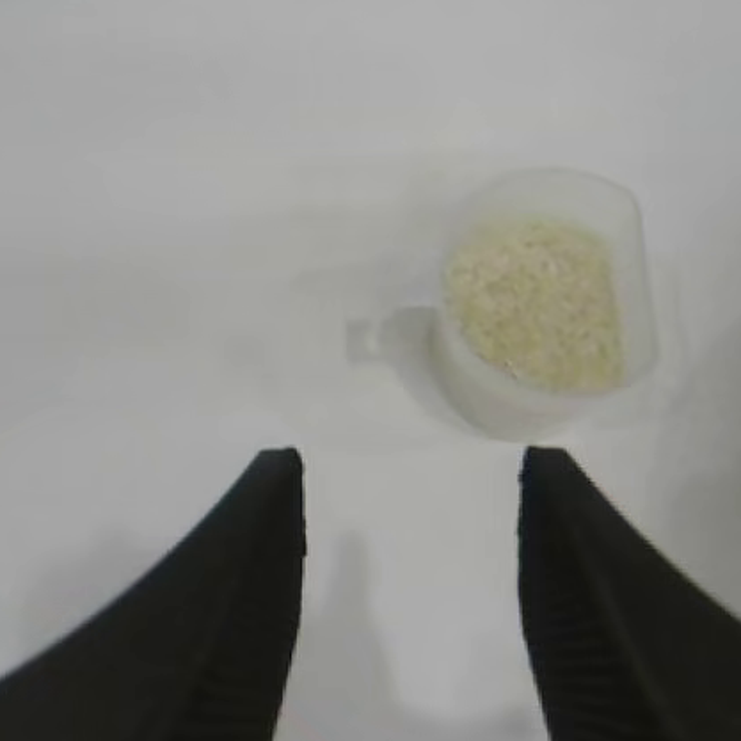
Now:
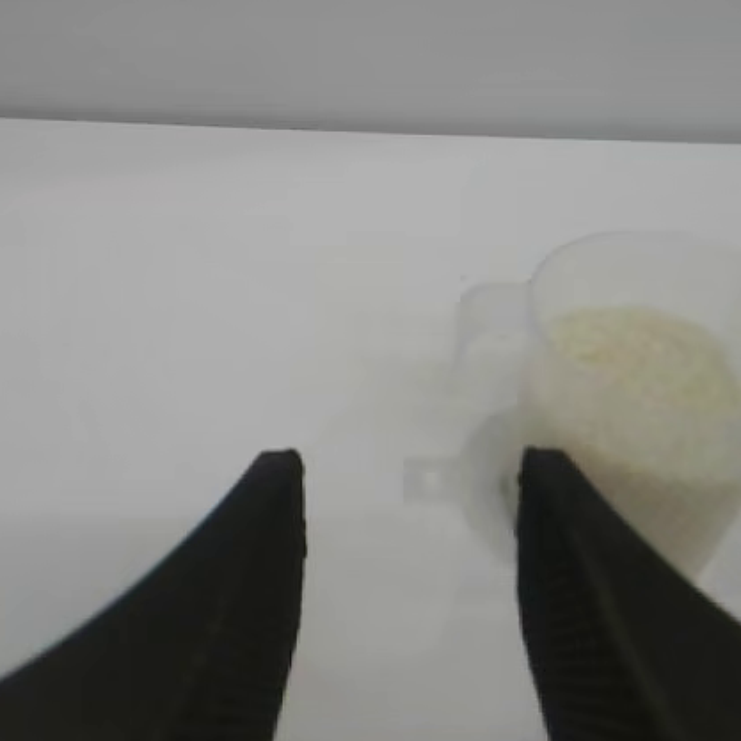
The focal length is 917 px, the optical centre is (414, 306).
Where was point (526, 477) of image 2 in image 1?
on the gripper
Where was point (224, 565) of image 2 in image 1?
on the gripper
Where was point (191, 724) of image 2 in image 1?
on the gripper
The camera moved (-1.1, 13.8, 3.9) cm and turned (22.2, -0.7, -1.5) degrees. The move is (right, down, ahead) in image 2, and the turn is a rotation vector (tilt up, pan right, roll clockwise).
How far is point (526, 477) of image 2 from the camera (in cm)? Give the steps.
Match in image 1: it moves with the camera, so can't triangulate
Estimated depth ≈ 11.5 cm
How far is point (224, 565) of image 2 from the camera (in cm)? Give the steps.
Match in image 1: it moves with the camera, so can't triangulate
Estimated depth ≈ 8.9 cm
